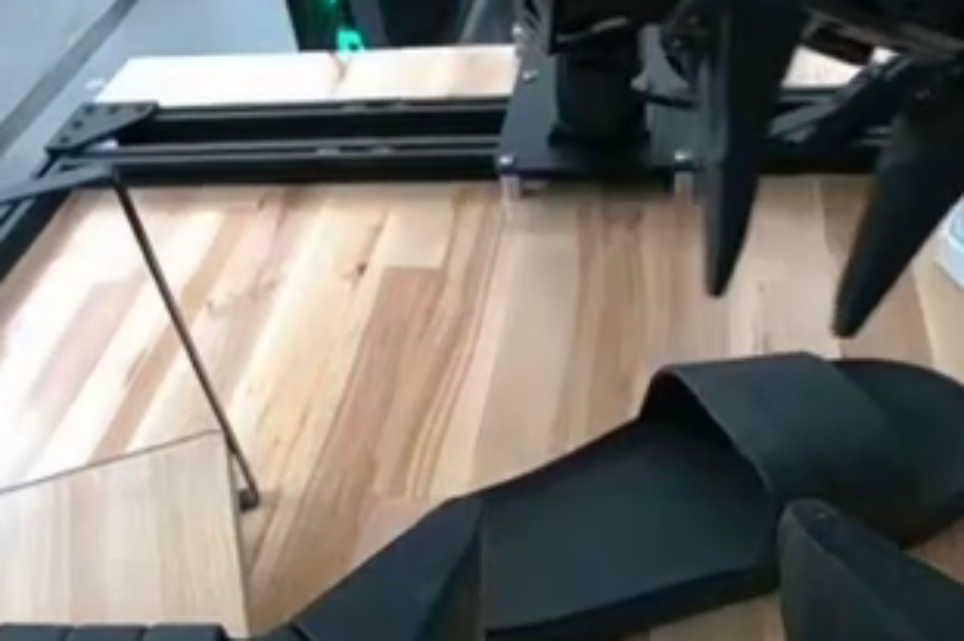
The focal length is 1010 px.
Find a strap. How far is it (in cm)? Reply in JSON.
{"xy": [794, 415], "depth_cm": 39.9}
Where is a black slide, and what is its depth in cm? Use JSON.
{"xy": [629, 533], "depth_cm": 40.7}
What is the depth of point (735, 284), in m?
0.56
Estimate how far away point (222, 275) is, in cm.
60.8
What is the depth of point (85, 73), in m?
2.81
